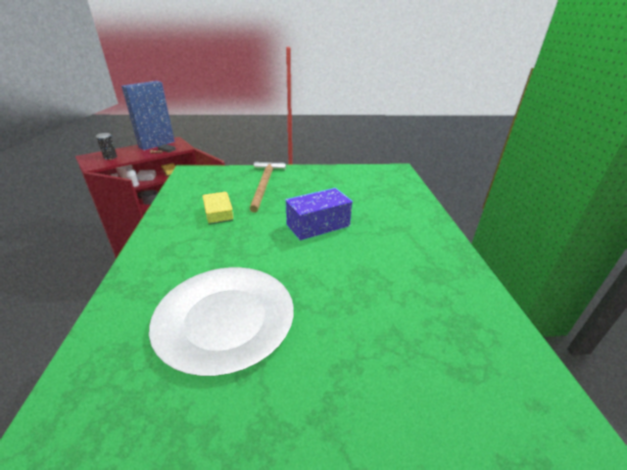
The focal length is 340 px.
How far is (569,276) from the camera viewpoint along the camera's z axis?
60.37 inches

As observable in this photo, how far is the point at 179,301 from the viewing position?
67.5cm

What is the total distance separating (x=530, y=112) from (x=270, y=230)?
4.774ft

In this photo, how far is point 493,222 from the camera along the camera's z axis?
1.920 metres

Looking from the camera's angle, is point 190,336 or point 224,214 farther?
point 224,214

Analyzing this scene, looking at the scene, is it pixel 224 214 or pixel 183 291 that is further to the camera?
pixel 224 214

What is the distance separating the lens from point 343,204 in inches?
34.50

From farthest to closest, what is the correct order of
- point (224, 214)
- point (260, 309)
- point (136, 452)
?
point (224, 214)
point (260, 309)
point (136, 452)

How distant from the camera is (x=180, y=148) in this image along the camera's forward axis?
6.282 feet

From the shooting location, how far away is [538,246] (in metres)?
1.578

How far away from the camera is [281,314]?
64.9cm

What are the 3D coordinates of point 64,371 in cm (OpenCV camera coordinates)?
(-40.8, 22.4, 55.5)

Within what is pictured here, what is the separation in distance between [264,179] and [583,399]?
92.8 cm

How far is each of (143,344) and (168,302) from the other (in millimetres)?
92

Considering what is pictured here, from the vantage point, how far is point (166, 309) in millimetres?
652

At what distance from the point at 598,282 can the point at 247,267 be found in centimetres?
167.3

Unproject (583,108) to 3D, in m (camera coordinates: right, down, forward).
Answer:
(1.051, -0.494, 1.321)
